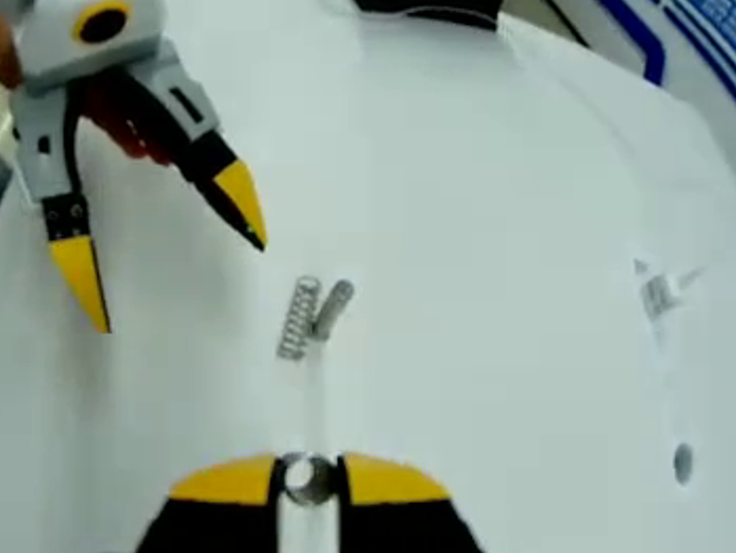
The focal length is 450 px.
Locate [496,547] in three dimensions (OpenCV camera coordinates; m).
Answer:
(0.089, 0.177, 0.244)

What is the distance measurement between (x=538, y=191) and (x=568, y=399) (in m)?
0.206

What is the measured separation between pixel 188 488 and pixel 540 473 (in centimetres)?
27.4

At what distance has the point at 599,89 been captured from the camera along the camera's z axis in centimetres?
60.7

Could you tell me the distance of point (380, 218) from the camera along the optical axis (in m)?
0.336

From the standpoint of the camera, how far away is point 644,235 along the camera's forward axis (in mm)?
452

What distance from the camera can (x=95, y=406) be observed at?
210 mm

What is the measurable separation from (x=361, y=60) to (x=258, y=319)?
0.309 meters

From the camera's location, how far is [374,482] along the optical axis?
92mm

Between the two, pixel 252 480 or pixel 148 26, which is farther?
pixel 148 26

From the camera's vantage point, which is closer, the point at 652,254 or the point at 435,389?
the point at 435,389

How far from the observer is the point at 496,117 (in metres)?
0.455

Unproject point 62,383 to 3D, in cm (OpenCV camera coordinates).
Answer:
(-17.4, 6.6, 20.8)

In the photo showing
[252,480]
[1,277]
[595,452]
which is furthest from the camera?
[595,452]

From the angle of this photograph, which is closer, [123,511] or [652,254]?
[123,511]

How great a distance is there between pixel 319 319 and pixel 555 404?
0.633 feet

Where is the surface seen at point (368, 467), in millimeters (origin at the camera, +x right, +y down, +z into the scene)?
(1, 47, 102)

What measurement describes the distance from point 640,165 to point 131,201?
2.024 ft

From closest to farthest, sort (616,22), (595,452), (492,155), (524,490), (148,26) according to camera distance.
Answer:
(148,26), (524,490), (595,452), (492,155), (616,22)

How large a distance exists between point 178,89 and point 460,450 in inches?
10.82

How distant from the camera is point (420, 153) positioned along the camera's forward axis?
1.266 feet

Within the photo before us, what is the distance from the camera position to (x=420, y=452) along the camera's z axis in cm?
26.2

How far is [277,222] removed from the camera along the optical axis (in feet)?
1.004
